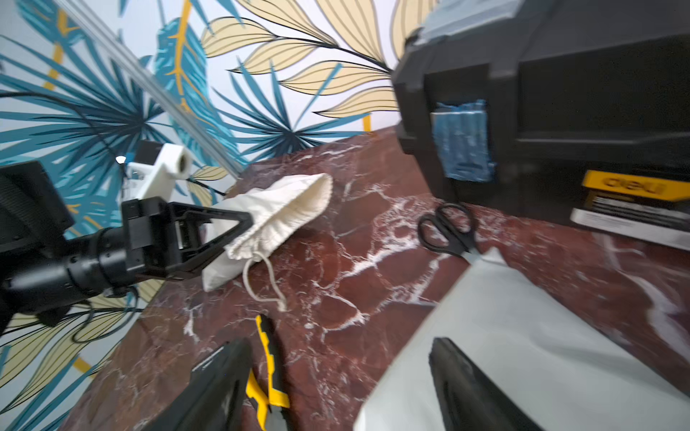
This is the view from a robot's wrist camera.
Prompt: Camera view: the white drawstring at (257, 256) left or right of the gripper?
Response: left

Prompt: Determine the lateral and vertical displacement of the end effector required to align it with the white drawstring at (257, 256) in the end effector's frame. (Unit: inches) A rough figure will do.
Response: 4 to the left / 3 down

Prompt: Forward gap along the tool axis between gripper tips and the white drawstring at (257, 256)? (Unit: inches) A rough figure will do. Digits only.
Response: 7

